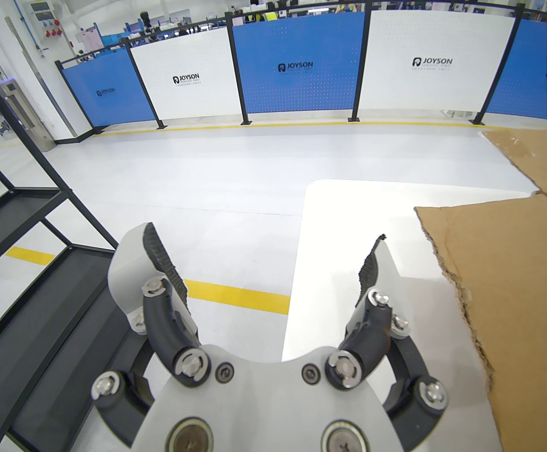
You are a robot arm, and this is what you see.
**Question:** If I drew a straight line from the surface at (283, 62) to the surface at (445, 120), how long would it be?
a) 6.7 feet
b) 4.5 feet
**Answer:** a

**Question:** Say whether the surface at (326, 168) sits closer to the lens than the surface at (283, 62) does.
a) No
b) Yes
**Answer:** b

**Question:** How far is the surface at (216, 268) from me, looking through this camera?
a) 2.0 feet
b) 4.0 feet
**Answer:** b

